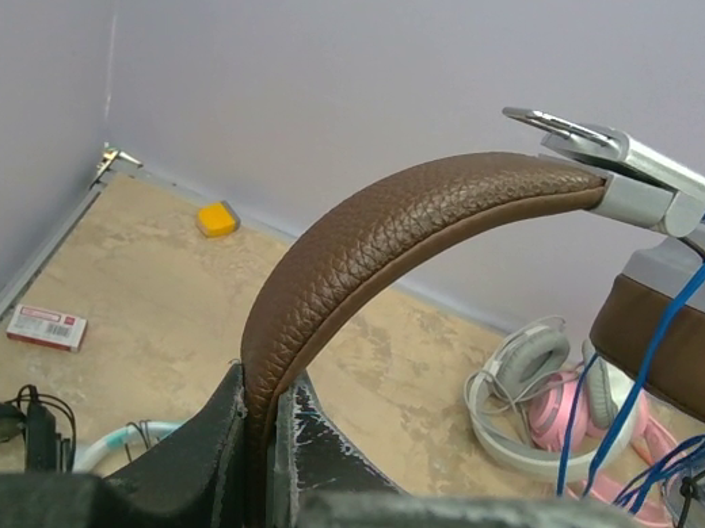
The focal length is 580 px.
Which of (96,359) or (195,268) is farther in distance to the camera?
(195,268)

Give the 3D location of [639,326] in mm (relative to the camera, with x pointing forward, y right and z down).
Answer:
(166, 78, 17)

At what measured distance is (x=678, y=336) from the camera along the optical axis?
0.509 feet

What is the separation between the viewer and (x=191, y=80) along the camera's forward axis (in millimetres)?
728

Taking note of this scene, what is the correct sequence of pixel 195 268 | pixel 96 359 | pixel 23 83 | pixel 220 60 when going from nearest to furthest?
pixel 23 83 → pixel 96 359 → pixel 220 60 → pixel 195 268

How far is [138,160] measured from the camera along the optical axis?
0.835 meters

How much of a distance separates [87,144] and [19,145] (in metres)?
0.172

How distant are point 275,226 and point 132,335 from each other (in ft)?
0.902

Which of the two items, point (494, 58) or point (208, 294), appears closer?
point (494, 58)

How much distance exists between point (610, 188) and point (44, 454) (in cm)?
52.0

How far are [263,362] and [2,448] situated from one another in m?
0.552

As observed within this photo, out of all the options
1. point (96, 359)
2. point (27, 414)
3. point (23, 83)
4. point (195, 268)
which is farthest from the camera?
point (195, 268)

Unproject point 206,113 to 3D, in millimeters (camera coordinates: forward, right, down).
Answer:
(755, -192, -198)

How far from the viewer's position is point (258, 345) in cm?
11.5

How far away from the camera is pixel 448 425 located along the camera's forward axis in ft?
2.482

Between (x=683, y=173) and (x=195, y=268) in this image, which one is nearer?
(x=683, y=173)

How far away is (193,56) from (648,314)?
2.177 feet

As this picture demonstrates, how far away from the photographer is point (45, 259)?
2.235ft

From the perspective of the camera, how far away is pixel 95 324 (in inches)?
25.65

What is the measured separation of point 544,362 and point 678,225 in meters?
0.681

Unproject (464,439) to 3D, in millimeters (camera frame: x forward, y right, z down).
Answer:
(753, 141, 225)

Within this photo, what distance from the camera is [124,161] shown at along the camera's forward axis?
0.827m

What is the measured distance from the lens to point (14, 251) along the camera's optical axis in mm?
654
